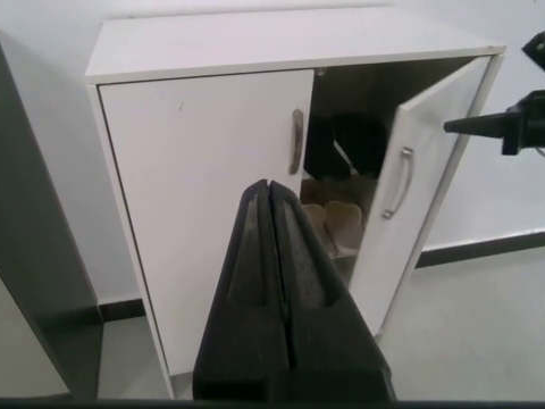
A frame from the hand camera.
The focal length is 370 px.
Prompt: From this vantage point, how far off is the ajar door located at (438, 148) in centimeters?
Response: Close to 57.4 cm.

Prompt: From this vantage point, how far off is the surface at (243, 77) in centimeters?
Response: Close to 41.6 cm.

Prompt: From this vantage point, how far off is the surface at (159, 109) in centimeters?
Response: Close to 40.9 cm.

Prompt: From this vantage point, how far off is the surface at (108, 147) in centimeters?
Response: Close to 41.5 cm.

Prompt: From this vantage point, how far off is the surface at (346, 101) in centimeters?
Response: Close to 77.0 cm.

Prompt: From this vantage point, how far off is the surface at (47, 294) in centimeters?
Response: Close to 61.6 cm.

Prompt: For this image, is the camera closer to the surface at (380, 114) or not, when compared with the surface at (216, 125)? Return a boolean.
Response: false

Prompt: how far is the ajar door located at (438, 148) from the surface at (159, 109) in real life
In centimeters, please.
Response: Around 41.0 cm, point to point.

